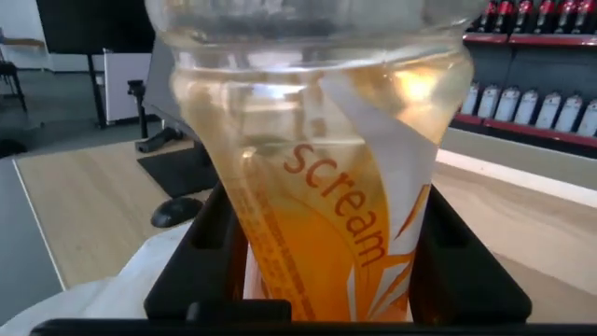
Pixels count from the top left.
Q1. What's the z-distance of the surface at (554,41) from the camera (metres)?
A1. ~1.48 meters.

Q2. What's the z-distance of the surface at (551,270) from the camera (metres)?
A2. ~0.42 meters.

Q3. What's the z-distance of the surface at (557,125) from the camera (metres)?
A3. ~1.62 meters.

